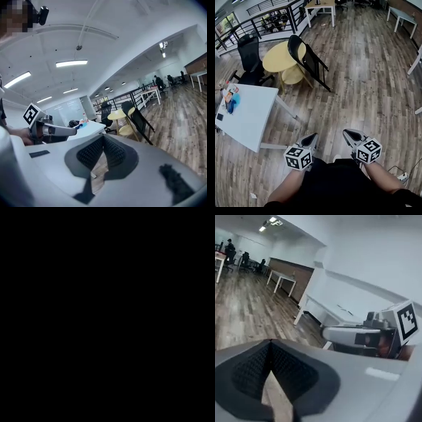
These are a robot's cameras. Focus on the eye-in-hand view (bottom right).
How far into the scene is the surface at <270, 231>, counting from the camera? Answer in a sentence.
In camera coordinates, the surface at <270, 231> has a depth of 438 cm.

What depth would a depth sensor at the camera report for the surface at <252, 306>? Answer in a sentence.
Relative to the camera, the surface at <252, 306> sits at a depth of 204 cm.

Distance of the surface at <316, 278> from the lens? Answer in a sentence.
The surface at <316, 278> appears at a camera distance of 321 cm.

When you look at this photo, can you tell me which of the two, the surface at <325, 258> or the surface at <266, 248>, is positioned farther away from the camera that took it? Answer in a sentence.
Ranking the surface at <325, 258> and the surface at <266, 248> by depth, the farther comes out as the surface at <266, 248>.

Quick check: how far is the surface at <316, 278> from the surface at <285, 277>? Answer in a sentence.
Going straight from the surface at <316, 278> to the surface at <285, 277> covers 136 cm.

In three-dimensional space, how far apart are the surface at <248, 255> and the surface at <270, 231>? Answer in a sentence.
The vector from the surface at <248, 255> to the surface at <270, 231> has a length of 205 cm.

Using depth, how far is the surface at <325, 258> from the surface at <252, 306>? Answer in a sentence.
The distance of the surface at <325, 258> from the surface at <252, 306> is about 239 cm.

